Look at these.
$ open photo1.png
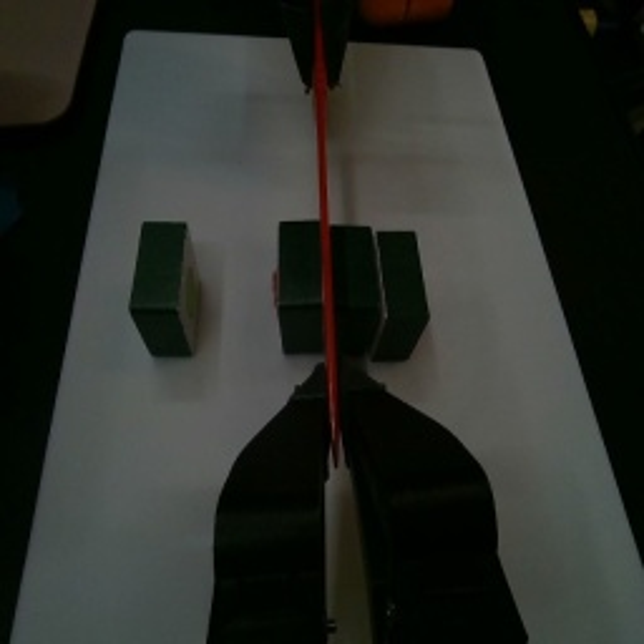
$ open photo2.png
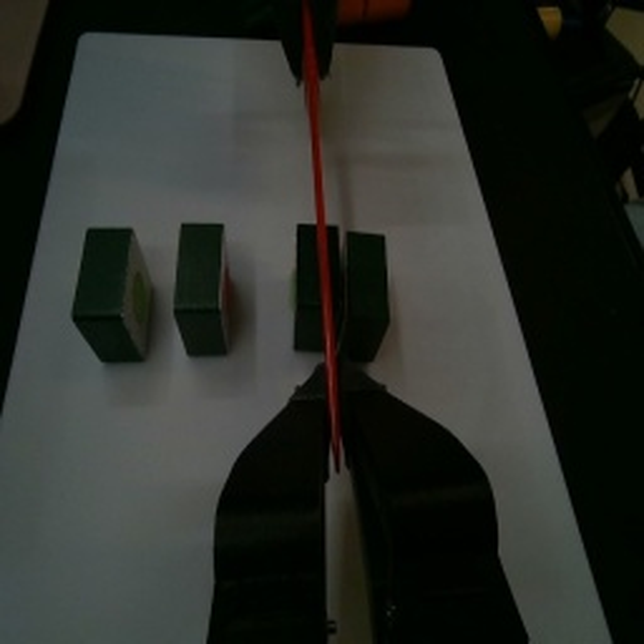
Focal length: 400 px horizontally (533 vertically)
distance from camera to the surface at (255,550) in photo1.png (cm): 7
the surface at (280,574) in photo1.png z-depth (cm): 7
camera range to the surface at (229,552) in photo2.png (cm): 7
